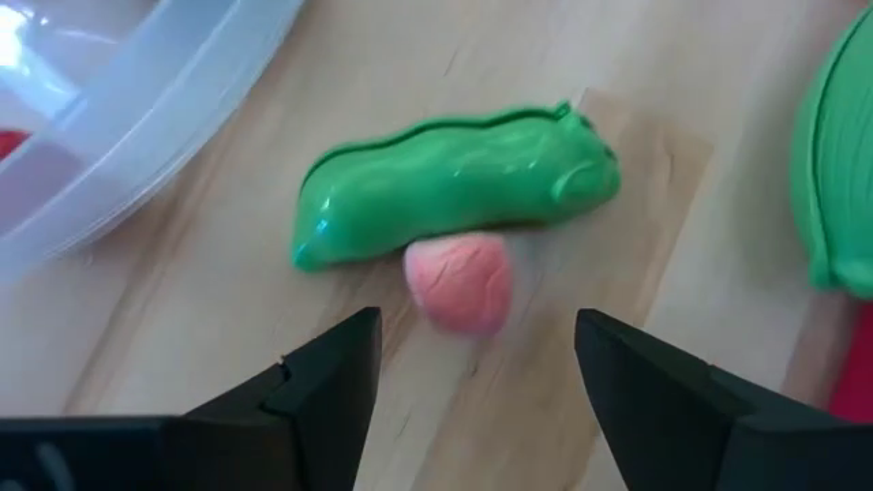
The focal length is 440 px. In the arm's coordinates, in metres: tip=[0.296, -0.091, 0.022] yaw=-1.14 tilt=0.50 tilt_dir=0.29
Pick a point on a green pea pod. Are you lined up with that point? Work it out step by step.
Green pea pod: pixel (450, 184)
Spot straight below the gripper: (478, 326)
Error right in the image: about -0.007 m
Error up in the image: about 0.038 m
Image right, in the arm's axes = (cos(yaw), sin(yaw)) = (cos(-1.14), sin(-1.14)) = (0.418, -0.909)
Image up, in the arm's axes = (-sin(yaw), cos(yaw)) = (0.909, 0.418)
Move = error right * image right + error up * image up = -0.007 * (0.418, -0.909) + 0.038 * (0.909, 0.418) = (0.032, 0.022) m
Target = tip + move = (0.296, -0.091) + (0.032, 0.022) = (0.328, -0.069) m
Distance to move = sqrt(0.032^2 + 0.022^2) = 0.039 m
Lined up (within 0.02 m)? 0.039 >= 0.02, so no
